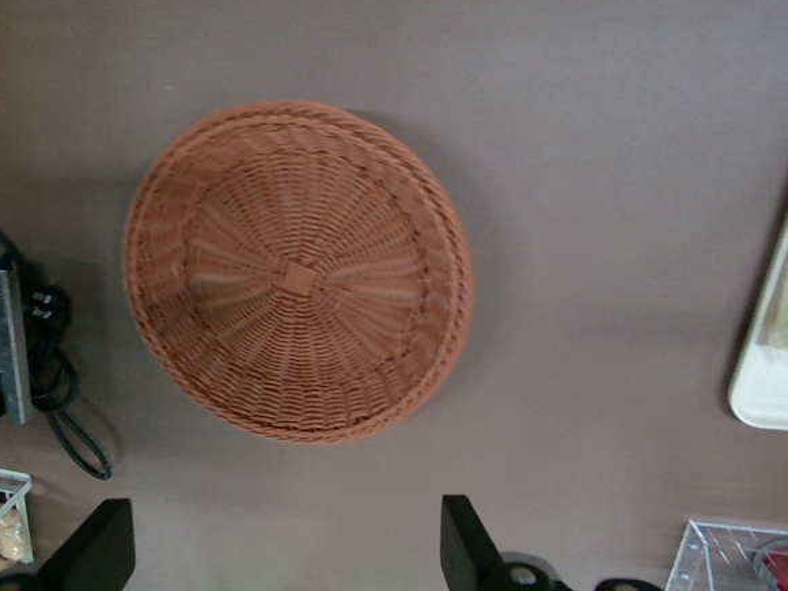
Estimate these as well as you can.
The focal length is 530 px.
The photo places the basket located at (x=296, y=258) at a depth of 46.2 centimeters.
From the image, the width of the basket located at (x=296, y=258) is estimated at 28.8 centimeters.
